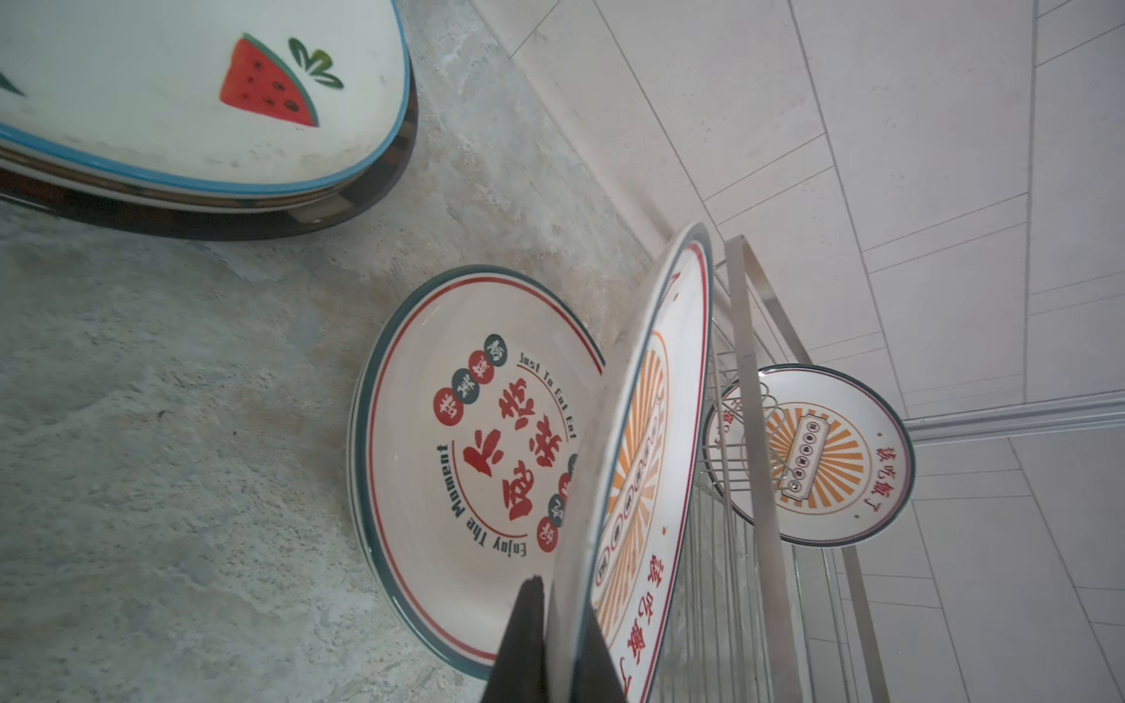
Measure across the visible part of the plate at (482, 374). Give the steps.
Real size ≈ 17.4 cm
Edges: (415, 632), (508, 270)
Apparent size = √((508 − 415)² + (632 − 270)²) = 374 px
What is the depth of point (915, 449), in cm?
67.8
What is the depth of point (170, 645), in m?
0.121
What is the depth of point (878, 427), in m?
0.380
